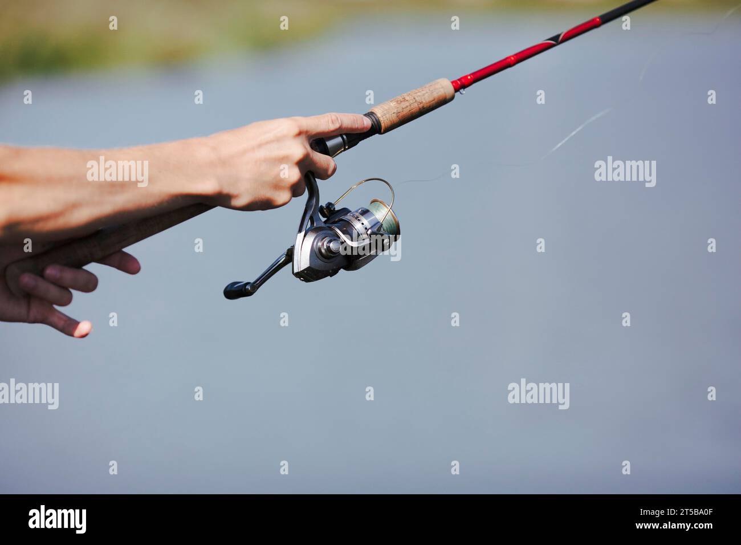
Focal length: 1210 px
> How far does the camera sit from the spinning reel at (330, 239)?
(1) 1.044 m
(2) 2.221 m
(1) 1.044 m
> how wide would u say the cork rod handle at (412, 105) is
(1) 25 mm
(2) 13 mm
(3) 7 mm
(1) 25 mm
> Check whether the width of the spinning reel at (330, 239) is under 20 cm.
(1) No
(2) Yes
(2) Yes
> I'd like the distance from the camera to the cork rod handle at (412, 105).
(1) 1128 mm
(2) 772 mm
(1) 1128 mm
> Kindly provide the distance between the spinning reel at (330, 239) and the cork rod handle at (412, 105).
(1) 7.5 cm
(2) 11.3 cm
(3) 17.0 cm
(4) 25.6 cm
(3) 17.0 cm
